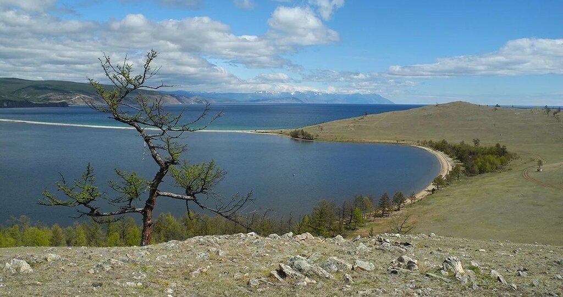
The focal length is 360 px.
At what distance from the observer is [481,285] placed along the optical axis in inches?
370

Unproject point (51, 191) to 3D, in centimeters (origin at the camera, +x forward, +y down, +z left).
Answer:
(5281, 625, 3375)

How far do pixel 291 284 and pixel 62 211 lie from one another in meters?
47.3

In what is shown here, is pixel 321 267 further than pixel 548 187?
No

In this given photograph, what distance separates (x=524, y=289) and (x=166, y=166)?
11669 millimetres

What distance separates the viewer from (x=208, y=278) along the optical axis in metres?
9.40

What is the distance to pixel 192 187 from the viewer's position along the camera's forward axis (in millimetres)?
14250

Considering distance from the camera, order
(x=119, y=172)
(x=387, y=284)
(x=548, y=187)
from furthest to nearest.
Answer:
(x=548, y=187) > (x=119, y=172) > (x=387, y=284)

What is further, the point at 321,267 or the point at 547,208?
the point at 547,208

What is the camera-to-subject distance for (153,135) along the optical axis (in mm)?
13547

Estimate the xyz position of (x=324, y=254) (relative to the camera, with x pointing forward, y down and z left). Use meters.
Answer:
(11.98, 3.52, -1.44)

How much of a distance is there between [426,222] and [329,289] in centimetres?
4013

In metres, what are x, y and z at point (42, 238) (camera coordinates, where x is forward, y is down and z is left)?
(31.25, 7.85, 20.73)

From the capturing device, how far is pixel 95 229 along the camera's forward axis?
37.1 metres

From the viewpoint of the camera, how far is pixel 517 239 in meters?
33.7

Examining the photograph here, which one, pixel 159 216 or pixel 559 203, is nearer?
pixel 159 216

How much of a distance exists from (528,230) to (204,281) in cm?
4017

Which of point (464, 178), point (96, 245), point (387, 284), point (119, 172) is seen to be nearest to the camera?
point (387, 284)

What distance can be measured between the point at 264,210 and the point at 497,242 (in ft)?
115

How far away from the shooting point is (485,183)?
66625 mm

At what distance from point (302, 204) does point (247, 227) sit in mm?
40443

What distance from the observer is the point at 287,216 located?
47844mm

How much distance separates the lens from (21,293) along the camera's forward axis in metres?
7.61
